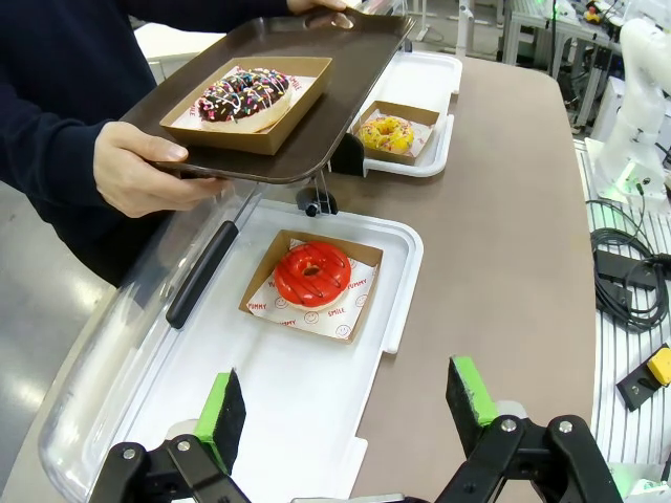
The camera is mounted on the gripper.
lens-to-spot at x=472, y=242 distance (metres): 0.506
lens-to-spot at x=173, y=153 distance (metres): 0.284
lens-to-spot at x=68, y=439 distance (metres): 0.214
